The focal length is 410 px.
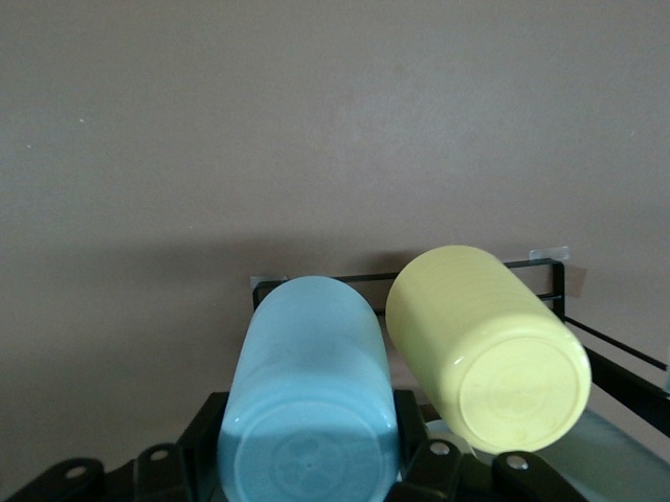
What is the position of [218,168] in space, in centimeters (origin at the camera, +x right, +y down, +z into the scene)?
(-8.4, -6.1, 28.4)

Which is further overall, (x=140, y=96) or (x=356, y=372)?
(x=140, y=96)

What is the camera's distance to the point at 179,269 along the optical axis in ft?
0.97

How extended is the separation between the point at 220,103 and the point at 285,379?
0.719 feet

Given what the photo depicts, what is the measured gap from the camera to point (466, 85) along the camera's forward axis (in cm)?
28.2

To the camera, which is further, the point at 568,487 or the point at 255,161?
the point at 255,161

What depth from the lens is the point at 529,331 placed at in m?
0.14

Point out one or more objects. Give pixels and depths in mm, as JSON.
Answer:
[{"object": "light blue cup", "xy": [309, 393], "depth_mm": 120}, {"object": "yellow cup", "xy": [487, 346], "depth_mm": 140}]

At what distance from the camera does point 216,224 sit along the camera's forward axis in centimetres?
29.1

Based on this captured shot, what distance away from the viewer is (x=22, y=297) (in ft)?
0.96

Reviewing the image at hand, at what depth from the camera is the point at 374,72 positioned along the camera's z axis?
27.8 cm

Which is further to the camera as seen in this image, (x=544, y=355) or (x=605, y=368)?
(x=605, y=368)

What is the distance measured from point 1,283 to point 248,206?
187 mm

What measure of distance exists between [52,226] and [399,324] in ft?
0.83

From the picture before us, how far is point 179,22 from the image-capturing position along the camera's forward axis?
267 millimetres

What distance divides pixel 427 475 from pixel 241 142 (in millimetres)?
243

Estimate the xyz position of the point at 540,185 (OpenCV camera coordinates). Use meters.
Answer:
(0.149, -0.052, 0.297)

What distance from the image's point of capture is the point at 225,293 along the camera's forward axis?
11.78 inches
